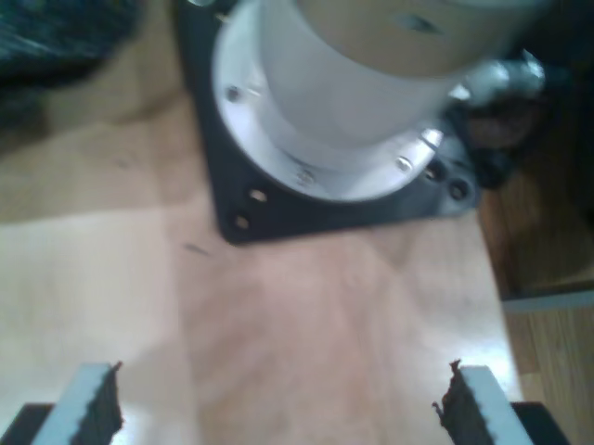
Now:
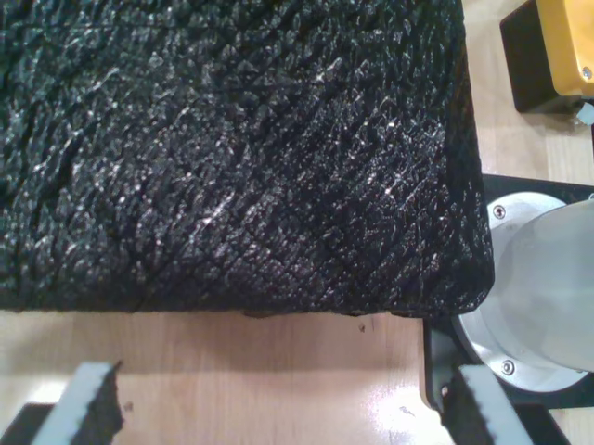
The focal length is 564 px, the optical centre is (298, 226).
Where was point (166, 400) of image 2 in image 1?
out of view
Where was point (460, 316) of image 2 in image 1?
[232, 126]
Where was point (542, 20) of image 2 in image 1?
out of view
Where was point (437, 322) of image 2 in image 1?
[218, 143]
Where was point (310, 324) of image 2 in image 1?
[53, 165]
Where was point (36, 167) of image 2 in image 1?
out of view
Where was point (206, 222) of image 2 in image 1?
out of view
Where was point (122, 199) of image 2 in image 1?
out of view
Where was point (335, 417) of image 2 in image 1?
[99, 264]
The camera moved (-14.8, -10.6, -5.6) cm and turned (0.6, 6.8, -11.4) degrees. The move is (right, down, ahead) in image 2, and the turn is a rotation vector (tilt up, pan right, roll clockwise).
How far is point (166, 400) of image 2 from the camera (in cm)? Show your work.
Same point in image 1: out of view, so can't triangulate
Depth by eye ≈ 28.5 cm
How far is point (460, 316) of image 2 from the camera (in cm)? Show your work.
Same point in image 1: (232, 126)
Lens distortion: small
Corrected for the turn = (232, 126) rotated by (-0.6, -6.8, 11.4) degrees = (185, 112)
Parallax in x = 185 - 460 = -275 px
Pixels from centre = 185 - 298 = -113 px
Depth = (focal length × move right - pixels from centre × move ahead) / parallax = (564 × (-14.8) - (-113) × (-5.6)) / (-275) = (-8347.2 - 632.8) / (-275) = -8980 / (-275) = 32.7 cm
